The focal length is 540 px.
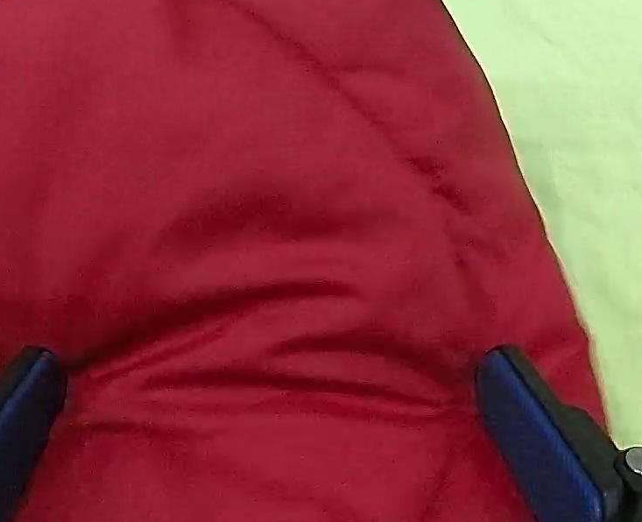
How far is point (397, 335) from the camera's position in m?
0.112

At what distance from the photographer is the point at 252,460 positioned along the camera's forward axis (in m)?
0.104

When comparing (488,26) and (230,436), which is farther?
(488,26)

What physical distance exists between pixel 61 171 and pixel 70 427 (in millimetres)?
58

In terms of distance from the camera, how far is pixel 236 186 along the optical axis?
0.366 feet

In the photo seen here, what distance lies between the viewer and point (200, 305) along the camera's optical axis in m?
0.110

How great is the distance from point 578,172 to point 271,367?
0.140 meters

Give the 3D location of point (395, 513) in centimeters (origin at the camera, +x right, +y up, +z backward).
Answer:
(1.6, -5.1, -9.9)

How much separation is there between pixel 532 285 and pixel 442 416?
3.9 centimetres

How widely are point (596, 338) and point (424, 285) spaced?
0.081m

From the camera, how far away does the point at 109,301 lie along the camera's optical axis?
0.109 meters

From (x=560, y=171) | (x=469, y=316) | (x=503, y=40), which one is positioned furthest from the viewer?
(x=503, y=40)

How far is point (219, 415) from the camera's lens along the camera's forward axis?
10.8cm

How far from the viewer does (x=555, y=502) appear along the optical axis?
80mm

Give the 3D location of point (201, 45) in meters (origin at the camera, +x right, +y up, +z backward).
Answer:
(-0.029, 0.052, -0.121)

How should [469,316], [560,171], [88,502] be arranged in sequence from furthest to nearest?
[560,171], [469,316], [88,502]

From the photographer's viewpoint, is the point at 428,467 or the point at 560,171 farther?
the point at 560,171

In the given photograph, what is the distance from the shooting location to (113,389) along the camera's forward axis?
0.109 meters

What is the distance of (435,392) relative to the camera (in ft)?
0.375

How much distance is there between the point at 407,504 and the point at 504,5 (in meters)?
0.215

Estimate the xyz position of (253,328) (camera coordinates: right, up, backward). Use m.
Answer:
(-0.014, -0.014, -0.110)

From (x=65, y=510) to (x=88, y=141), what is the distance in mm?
82
